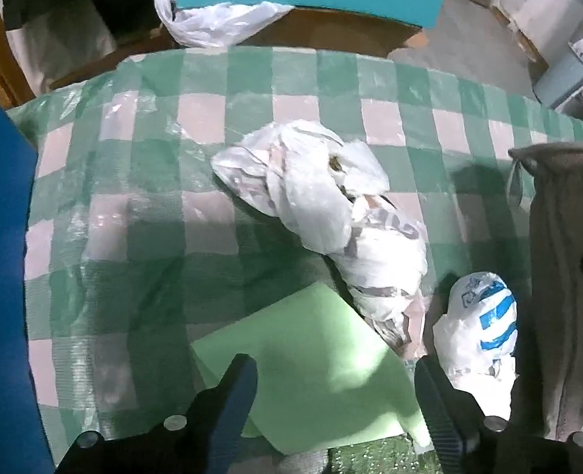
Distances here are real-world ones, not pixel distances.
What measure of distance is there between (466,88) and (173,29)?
324 mm

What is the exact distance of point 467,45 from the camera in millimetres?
924

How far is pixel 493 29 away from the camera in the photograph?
3.462 ft

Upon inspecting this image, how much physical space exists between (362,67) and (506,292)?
0.580 ft

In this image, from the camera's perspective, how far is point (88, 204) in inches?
5.61

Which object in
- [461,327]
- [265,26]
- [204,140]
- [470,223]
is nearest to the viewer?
[461,327]

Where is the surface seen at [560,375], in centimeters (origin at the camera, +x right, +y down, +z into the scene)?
(14.2, 7.0, 11.3)

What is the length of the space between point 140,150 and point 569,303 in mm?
248

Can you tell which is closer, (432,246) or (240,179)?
(240,179)

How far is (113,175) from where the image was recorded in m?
0.150

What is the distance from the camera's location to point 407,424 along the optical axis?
127mm

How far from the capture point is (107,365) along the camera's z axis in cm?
11.9

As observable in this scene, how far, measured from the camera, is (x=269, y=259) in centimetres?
16.3

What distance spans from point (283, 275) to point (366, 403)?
0.247 feet

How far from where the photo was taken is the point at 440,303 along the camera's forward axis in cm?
17.7

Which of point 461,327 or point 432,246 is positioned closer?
point 461,327

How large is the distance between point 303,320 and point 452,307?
8.3 centimetres

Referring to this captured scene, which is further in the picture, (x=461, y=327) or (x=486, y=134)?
(x=486, y=134)

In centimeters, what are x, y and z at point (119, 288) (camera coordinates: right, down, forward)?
(-8.1, 2.1, 13.3)

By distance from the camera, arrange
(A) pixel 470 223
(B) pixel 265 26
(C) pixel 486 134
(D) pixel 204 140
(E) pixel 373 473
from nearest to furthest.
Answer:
1. (E) pixel 373 473
2. (D) pixel 204 140
3. (A) pixel 470 223
4. (C) pixel 486 134
5. (B) pixel 265 26

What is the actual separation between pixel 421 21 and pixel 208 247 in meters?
0.431

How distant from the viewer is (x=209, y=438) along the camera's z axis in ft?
0.219

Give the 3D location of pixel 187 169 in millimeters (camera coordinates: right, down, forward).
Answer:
(-57, -37, 166)
